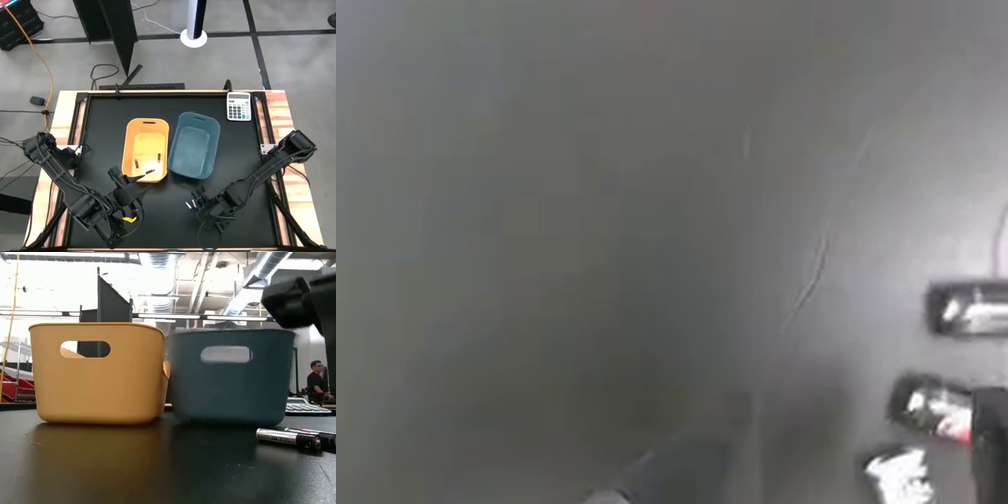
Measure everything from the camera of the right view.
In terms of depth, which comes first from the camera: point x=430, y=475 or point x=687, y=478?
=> point x=687, y=478
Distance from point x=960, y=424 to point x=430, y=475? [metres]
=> 0.092
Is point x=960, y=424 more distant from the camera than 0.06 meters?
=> Yep.
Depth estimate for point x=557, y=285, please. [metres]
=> 0.141
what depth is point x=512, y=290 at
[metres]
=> 0.141
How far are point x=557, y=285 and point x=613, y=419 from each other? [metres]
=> 0.025
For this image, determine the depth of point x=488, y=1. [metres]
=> 0.146
